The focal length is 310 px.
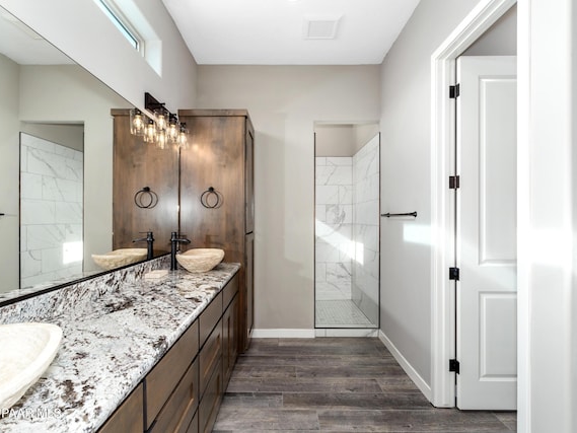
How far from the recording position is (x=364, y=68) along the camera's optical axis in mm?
3392

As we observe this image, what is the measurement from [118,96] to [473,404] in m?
2.98

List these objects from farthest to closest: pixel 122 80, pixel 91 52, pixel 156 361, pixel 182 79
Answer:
pixel 182 79
pixel 122 80
pixel 91 52
pixel 156 361

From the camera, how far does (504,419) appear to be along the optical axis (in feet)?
6.71

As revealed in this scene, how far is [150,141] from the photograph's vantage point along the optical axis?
2.22 metres

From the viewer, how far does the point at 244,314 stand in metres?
2.90

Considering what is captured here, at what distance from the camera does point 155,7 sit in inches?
89.9

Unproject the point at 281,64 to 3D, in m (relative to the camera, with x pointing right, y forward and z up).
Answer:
(-0.08, 3.37, 1.63)

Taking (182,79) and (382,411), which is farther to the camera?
(182,79)

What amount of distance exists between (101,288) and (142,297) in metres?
0.24

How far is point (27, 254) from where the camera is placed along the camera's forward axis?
121 cm

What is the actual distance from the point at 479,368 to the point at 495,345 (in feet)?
0.62

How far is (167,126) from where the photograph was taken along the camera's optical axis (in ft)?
7.99

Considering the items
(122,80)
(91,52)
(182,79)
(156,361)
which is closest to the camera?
(156,361)

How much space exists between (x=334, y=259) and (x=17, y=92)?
14.4 ft

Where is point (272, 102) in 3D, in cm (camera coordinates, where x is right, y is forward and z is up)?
(-18, 337, 122)

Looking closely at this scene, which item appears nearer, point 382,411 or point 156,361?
point 156,361

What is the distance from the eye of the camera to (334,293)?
16.3 feet

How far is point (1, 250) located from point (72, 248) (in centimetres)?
37

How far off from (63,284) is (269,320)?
7.47ft

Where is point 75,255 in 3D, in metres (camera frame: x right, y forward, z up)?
(-1.01, 1.48, -0.18)

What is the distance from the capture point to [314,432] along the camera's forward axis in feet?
6.16

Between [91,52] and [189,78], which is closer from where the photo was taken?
[91,52]
